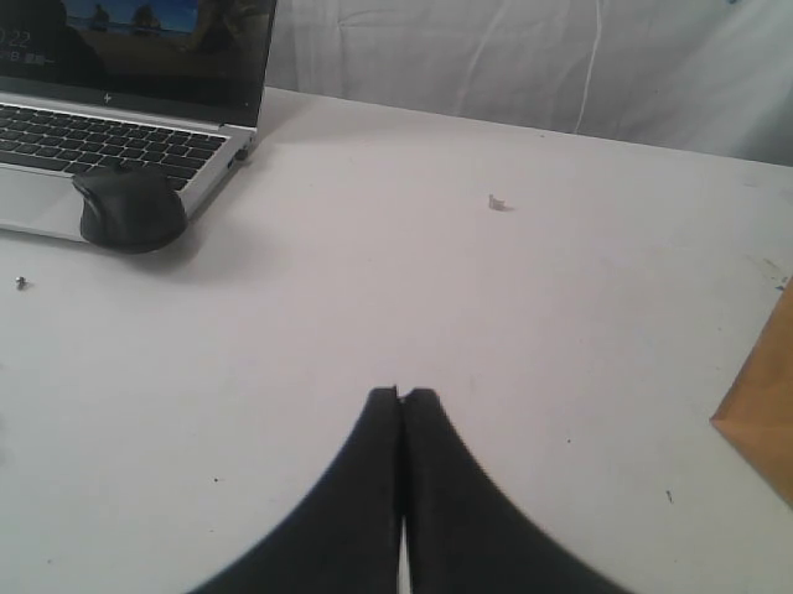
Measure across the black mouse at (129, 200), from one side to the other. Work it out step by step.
Physical span ≈ 5.9 cm
Edges: (125, 168), (137, 253)
Span in the image = sqrt((137 - 125)^2 + (253 - 168)^2) = 86 px
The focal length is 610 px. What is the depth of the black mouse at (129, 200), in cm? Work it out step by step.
Distance from the camera = focal length * physical span / span in the image = 610 * 5.9 / 86 = 41.8 cm
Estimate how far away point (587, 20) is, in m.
0.687
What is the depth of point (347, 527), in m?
0.072
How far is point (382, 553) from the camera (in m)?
0.066
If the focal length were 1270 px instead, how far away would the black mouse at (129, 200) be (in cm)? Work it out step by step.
Distance from the camera = focal length * physical span / span in the image = 1270 * 5.9 / 86 = 87.1 cm
